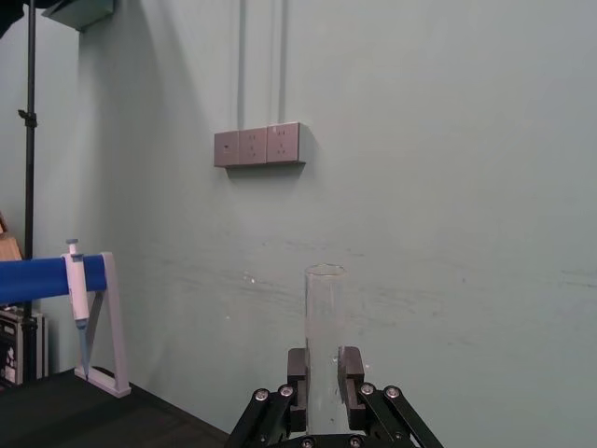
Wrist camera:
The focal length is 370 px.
Operator: The spot at pixel (x=548, y=47) closer than the spot at pixel (x=158, y=223)?
Robot: Yes.
Operator: Find the depth of the spot at pixel (x=539, y=98). Give it in cm. Just the number.
Robot: 59.8
Operator: Please tell me the depth of the spot at pixel (x=294, y=110) as seen from the camera. Give it in cm. Just the number.
Robot: 86.3
Operator: From the camera, how far is the spot at pixel (x=559, y=255) in cm? Just the number.
Robot: 58.5
Operator: Which would the camera see as farther away: the spot at pixel (x=441, y=164) or the spot at pixel (x=162, y=396)?
Robot: spot at pixel (x=162, y=396)
Operator: Kindly provide the distance between the spot at pixel (x=559, y=255) and the spot at pixel (x=162, y=396). Give it in cm. Just the number.
Robot: 114.8
Operator: Measure the straight-line distance from the spot at pixel (x=539, y=98) to the spot at pixel (x=441, y=164). Give it in cm. Just the number.
Robot: 18.2
